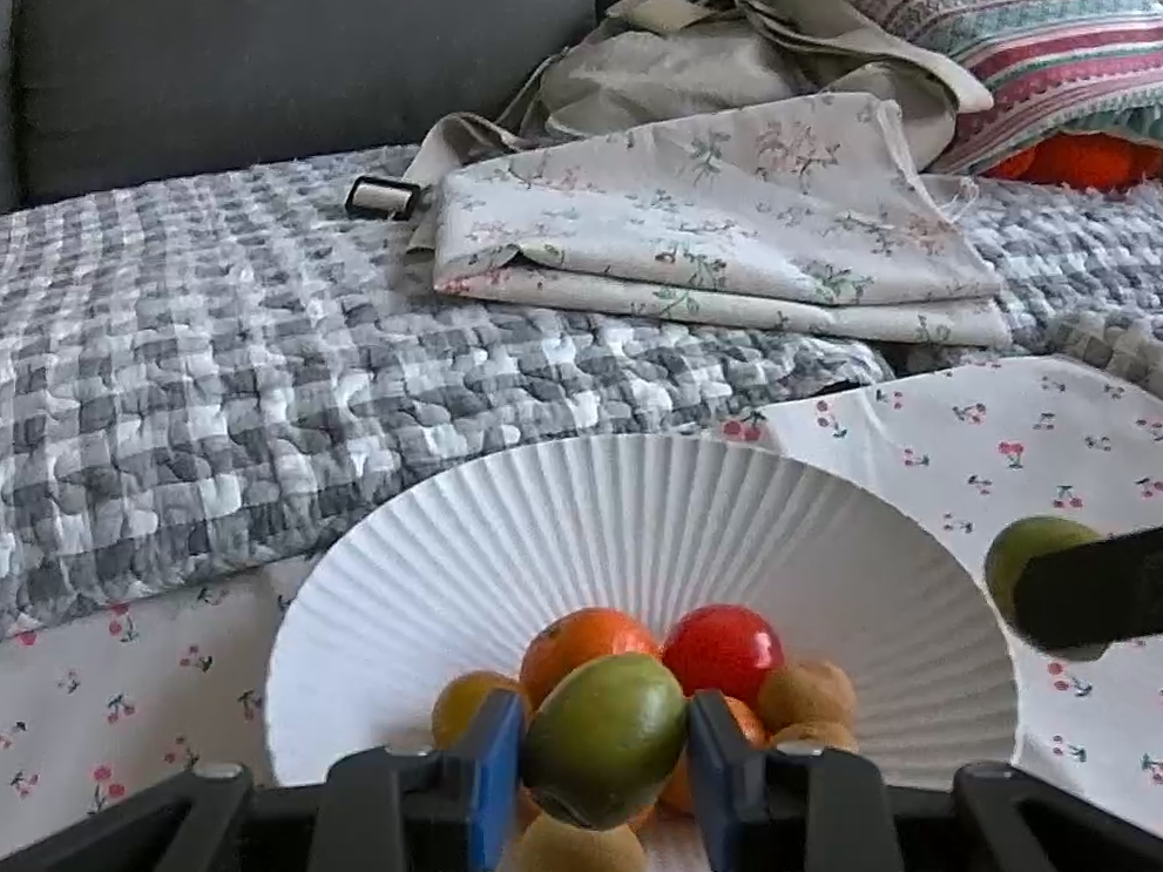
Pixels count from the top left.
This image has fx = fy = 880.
In this wrist-camera shot, is the yellow-green fruit at x=601, y=745 to the right or the left of the cloth at x=777, y=216?
[A] left
[B] right
-> [A] left
If the robot picked up the yellow-green fruit at x=601, y=745, would it need to carry it left or right to reach the striped pillow at x=1070, y=47?
[A] right
[B] left
-> [A] right
Select farther or closer: relative to the camera, which way must the cloth at x=777, y=216 move to reach the white fluted plate at x=653, y=528?
[A] closer
[B] farther
-> [A] closer
Measured from the camera, is the striped pillow at x=1070, y=47 closer or farther than the yellow-green fruit at x=601, y=745?
[A] closer
[B] farther
-> [B] farther
Assuming the yellow-green fruit at x=601, y=745 stays put, should the striped pillow at x=1070, y=47 be carried down or up in the picture to reach it?
[A] up
[B] down
-> [B] down
Consider the white fluted plate at x=653, y=528. Is the striped pillow at x=1070, y=47 to its right or its left in the image?
[A] right
[B] left
-> [A] right
Based on the image, is the yellow-green fruit at x=601, y=745 more than 4.1 cm across?
[A] No
[B] Yes
-> [A] No
To drag the white fluted plate at x=653, y=528 across to the cloth at x=777, y=216, does it go up or down in the image?
[A] down
[B] up
-> [B] up
